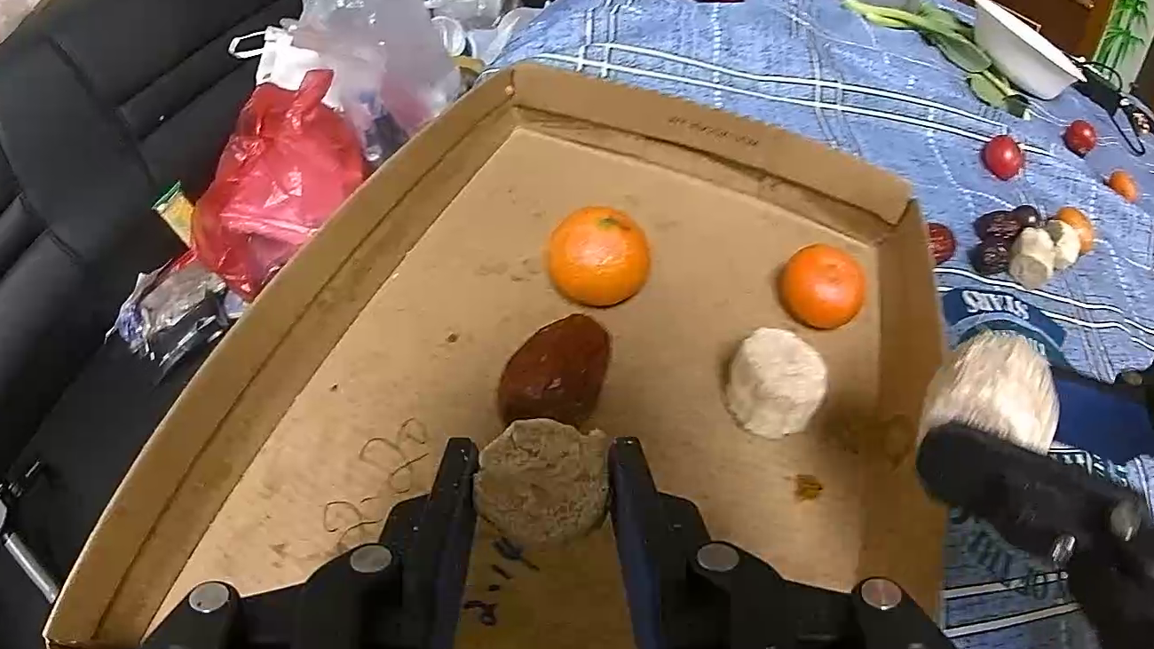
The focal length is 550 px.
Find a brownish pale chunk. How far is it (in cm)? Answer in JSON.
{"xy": [542, 492], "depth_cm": 10.3}
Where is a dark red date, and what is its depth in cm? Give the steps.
Pixel: (556, 375)
Edge pixels: (504, 367), (606, 372)
Size in the image = √((606 − 504)² + (372 − 367)²) = 102 px
True size ≈ 3.1 cm
Depth = focal length × true size / size in the image = 550 × 3.1 / 102 = 16.7 cm
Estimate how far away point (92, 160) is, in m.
0.591
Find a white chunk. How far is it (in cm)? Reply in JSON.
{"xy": [991, 388], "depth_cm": 8.3}
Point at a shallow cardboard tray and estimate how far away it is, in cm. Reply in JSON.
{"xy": [280, 423], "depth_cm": 16.6}
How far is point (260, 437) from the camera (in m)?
0.158
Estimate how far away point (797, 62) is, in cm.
30.8
